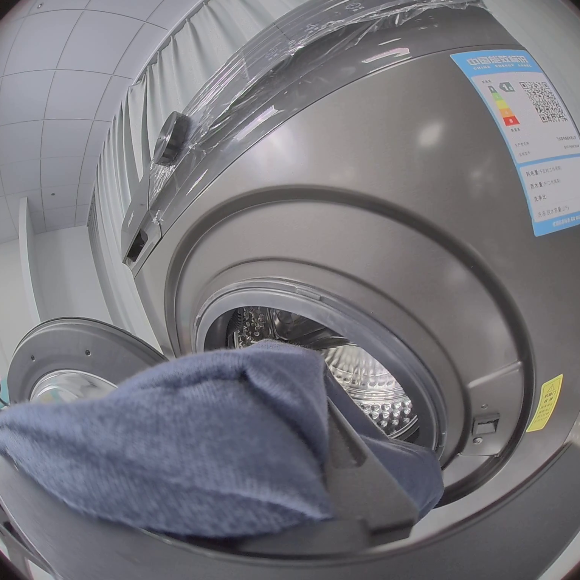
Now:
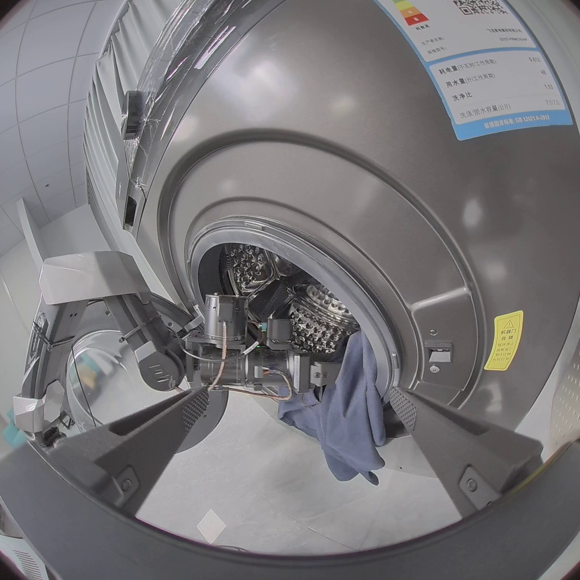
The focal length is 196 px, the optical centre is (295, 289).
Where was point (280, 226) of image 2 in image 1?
[339, 297]
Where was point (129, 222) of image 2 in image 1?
[132, 257]
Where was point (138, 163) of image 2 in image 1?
[165, 195]
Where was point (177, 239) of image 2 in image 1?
[187, 289]
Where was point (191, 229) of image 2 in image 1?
[212, 282]
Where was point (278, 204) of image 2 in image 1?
[340, 273]
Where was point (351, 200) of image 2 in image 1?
[430, 279]
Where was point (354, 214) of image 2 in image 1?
[429, 293]
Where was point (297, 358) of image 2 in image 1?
moved
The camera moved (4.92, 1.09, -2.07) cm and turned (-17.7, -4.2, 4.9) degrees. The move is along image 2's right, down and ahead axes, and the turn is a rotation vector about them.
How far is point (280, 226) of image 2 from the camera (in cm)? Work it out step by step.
In image 1: (339, 297)
Lens distortion: small
Corrected for the turn = (339, 297) rotated by (17.7, 4.2, -4.9) degrees = (354, 230)
Disparity in x = 354 - 280 = 74 px
Pixels from centre = 354 - 295 = 59 px
Depth = (focal length * move right - pixels from centre * move ahead) / disparity = (196 * 4.92 - 59 * (-2.07)) / 74 = (964.32 - (-122.13)) / 74 = 1086.45 / 74 = 14.7 cm
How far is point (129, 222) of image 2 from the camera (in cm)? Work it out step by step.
In image 1: (132, 257)
Lens distortion: too large to triangulate
Estimated depth ~ 31.5 cm
